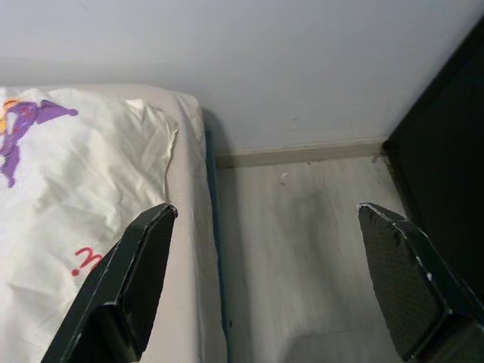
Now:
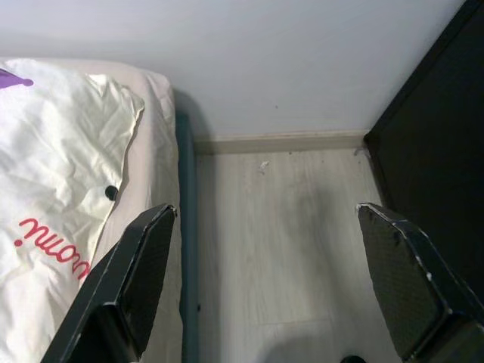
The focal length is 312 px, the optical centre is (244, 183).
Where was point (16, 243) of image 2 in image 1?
[73, 273]
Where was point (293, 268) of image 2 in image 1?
[321, 279]
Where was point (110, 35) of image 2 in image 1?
[139, 58]
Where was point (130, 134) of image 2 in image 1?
[168, 156]
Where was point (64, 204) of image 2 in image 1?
[114, 231]
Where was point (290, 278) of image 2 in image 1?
[318, 289]
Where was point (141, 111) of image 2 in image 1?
[175, 133]
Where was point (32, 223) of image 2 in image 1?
[87, 252]
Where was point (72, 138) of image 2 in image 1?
[117, 164]
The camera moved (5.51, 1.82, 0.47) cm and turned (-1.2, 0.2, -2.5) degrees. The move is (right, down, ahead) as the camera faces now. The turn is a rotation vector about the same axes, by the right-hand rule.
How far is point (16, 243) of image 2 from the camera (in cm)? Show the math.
Same point in image 1: (73, 273)
Lens distortion: small
Without the rotation = (73, 273) rotated by (1.2, -0.2, 2.5) degrees = (69, 259)
Parallax in x = 69 - 16 = 53 px
Pixels from centre = 69 - 244 = -175 px
Depth = (focal length * move right - pixels from centre * move ahead) / parallax = (312 * 5.51 - (-175) * 0.47) / 53 = (1719.12 - (-82.25)) / 53 = 1801.37 / 53 = 34.0 cm
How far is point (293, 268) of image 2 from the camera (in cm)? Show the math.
Same point in image 1: (321, 279)
Lens distortion: small
Without the rotation = (321, 279) rotated by (1.2, -0.2, 2.5) degrees = (315, 275)
Parallax in x = 315 - 293 = 22 px
Pixels from centre = 315 - 244 = 71 px
Depth = (focal length * move right - pixels from centre * move ahead) / parallax = (312 * 5.51 - 71 * 0.47) / 22 = (1719.12 - 33.37) / 22 = 1685.75 / 22 = 76.6 cm
